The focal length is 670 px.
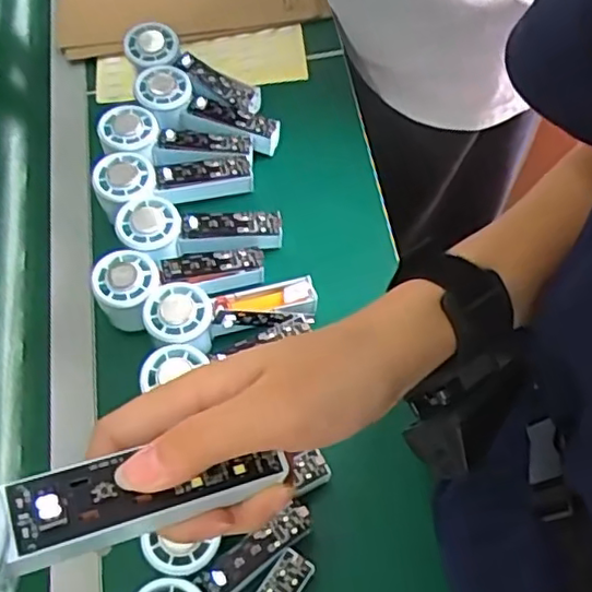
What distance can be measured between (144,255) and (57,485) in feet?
1.255

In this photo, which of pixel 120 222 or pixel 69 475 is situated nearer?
pixel 69 475

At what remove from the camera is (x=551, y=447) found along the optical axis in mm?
325

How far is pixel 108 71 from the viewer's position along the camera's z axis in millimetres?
749

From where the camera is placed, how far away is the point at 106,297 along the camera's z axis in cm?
57.2

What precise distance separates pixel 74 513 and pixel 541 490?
0.219 m

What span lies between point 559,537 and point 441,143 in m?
0.525

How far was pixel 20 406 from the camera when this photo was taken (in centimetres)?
59.3

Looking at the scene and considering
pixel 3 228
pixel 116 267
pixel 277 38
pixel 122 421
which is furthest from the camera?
pixel 277 38

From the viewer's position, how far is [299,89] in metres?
0.740

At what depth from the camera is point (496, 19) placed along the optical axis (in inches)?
24.35

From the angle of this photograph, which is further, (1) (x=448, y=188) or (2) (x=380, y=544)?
(1) (x=448, y=188)

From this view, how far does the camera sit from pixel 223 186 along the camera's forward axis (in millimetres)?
657

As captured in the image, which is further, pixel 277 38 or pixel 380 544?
pixel 277 38

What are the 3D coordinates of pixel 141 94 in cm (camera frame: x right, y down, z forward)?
(-15.2, -19.8, 66.8)

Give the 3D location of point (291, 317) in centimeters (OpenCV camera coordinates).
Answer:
(-0.4, 1.9, 58.1)

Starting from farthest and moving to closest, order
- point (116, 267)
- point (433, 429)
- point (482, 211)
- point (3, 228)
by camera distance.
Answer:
point (482, 211) → point (3, 228) → point (116, 267) → point (433, 429)

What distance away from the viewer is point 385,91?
76.0 centimetres

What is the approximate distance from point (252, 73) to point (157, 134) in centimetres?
14.9

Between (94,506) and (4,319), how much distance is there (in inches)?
18.13

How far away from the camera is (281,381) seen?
230 mm

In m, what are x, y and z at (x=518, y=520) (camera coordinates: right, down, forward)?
(0.112, 0.113, 0.334)

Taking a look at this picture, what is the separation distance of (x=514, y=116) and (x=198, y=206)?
0.353m
